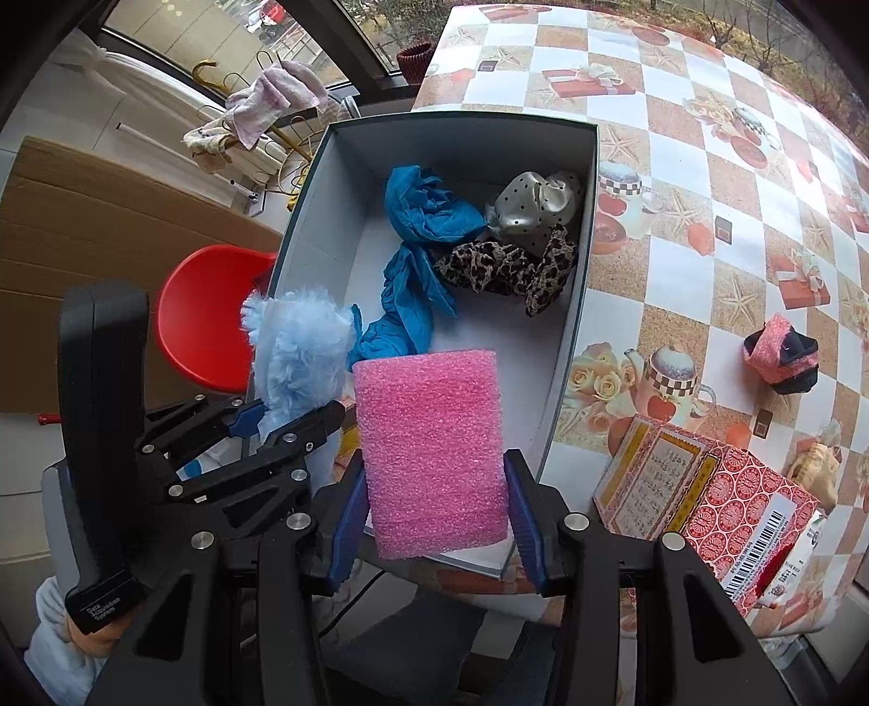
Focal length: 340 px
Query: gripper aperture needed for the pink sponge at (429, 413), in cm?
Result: My estimate is 4.7 cm.
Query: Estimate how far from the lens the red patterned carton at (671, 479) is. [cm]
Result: The red patterned carton at (671, 479) sits about 12.6 cm away.
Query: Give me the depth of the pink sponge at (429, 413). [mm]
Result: 110 mm or so.
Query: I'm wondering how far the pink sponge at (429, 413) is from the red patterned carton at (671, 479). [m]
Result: ~0.122 m
